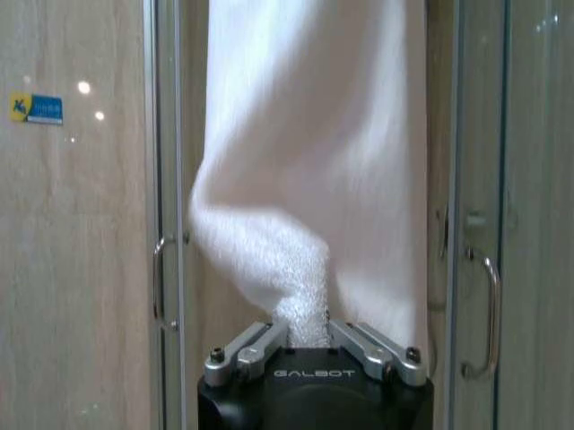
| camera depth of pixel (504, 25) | 39 cm |
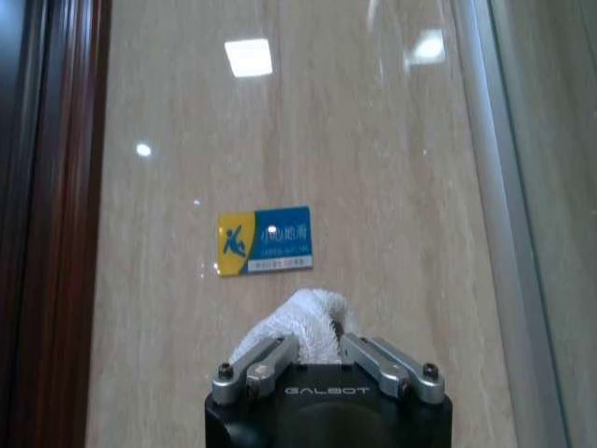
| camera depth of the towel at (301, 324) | 17 cm |
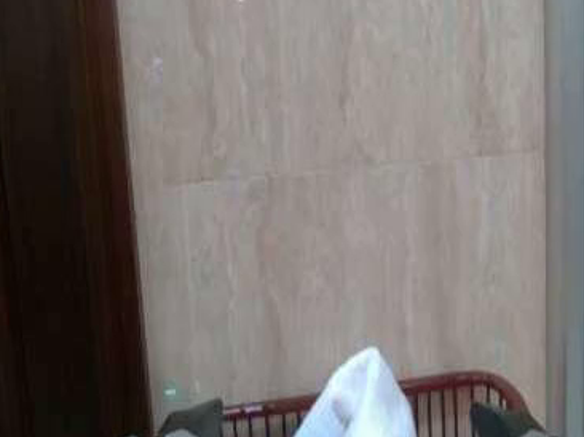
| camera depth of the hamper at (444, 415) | 60 cm |
